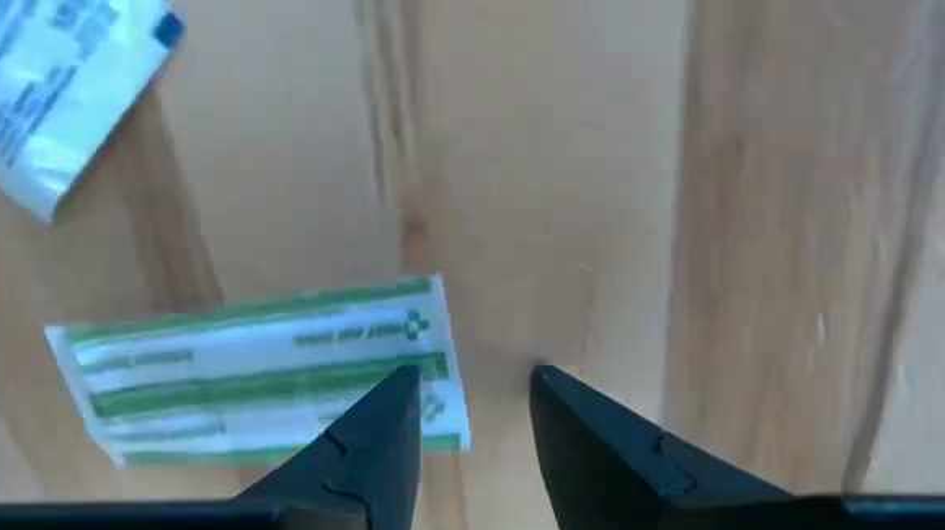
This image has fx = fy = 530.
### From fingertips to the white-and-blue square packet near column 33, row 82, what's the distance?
4.0 inches

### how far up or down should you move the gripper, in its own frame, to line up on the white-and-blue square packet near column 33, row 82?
up by 2.3 inches

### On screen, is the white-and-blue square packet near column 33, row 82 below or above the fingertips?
above

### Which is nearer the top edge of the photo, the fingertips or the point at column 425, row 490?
the fingertips

